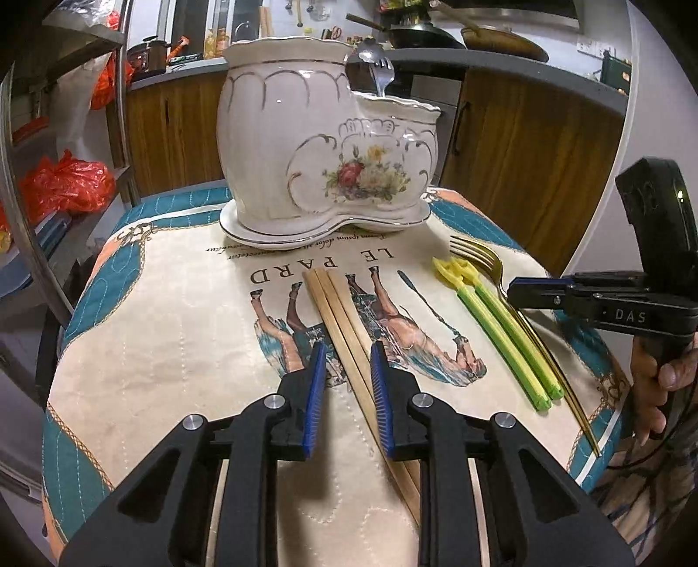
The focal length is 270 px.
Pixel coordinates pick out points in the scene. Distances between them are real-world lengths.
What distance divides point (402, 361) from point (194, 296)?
0.13 metres

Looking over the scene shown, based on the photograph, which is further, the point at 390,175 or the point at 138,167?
the point at 138,167

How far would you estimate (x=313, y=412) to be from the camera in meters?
0.08

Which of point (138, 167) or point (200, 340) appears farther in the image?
point (138, 167)

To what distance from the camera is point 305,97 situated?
119 mm

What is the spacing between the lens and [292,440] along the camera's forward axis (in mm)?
67

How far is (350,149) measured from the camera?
0.16 meters

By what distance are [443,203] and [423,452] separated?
0.987ft

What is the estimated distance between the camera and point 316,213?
0.597ft

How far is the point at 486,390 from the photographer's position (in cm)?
12.7

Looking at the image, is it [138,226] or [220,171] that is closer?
[138,226]

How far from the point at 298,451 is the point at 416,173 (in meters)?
0.19

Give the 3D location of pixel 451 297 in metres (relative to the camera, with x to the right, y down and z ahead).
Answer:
(0.076, 0.008, 0.182)

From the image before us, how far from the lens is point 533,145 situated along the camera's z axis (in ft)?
1.26

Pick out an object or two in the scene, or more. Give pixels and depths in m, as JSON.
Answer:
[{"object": "wooden chopsticks", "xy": [338, 314], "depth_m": 0.158}, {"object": "metal fork", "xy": [382, 76], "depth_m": 0.191}, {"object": "ceramic holder", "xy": [327, 144], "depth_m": 0.142}]

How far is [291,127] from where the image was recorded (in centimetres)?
12.6

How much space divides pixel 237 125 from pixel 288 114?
3.1cm

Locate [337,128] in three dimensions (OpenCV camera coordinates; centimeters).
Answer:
(-0.5, -9.3, 14.0)
